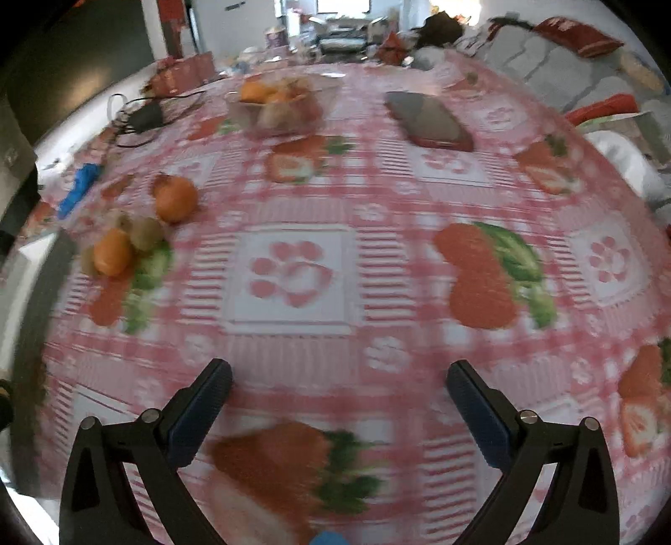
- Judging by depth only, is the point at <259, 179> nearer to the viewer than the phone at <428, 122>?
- yes
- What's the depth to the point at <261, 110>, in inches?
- approximately 7.7 inches
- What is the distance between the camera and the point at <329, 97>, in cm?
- approximately 20.2 centimeters
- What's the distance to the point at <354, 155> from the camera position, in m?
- approximately 0.203 meters
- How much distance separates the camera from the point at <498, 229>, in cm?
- approximately 15.7 centimeters
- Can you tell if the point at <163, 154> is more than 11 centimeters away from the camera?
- yes
